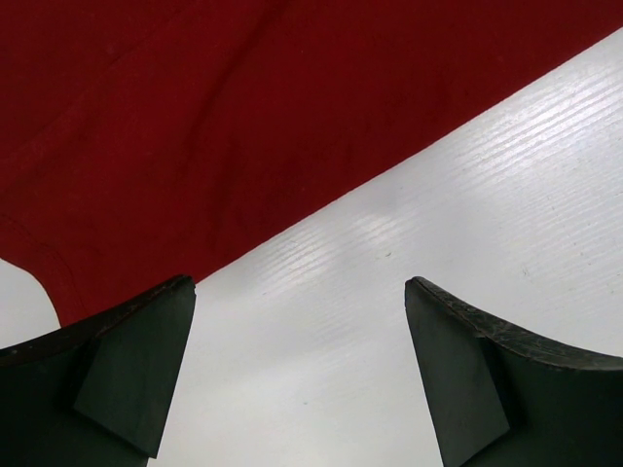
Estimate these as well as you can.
end effector approach offset of the red cloth near [176, 130] = 8.3 cm.
sideways offset of the red cloth near [176, 130] from fingertips = Left by 6.4 cm.
